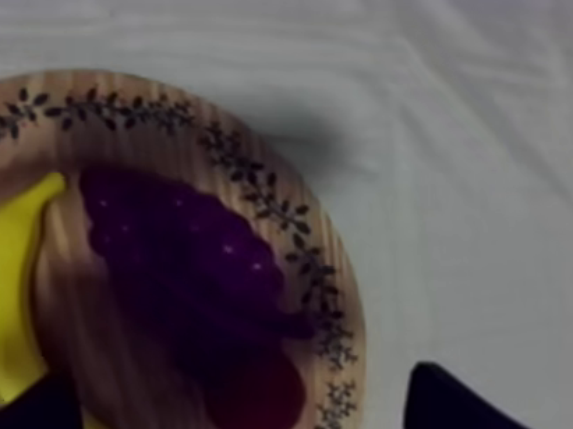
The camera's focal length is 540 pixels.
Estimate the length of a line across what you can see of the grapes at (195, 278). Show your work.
Real size ≈ 14.6 cm
Edges: (104, 166), (301, 408)
Size in pixels = √((301 − 104)² + (408 − 166)²) = 312 px
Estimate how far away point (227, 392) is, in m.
0.253
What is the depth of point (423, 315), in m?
0.305
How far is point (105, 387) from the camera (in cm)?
25.6
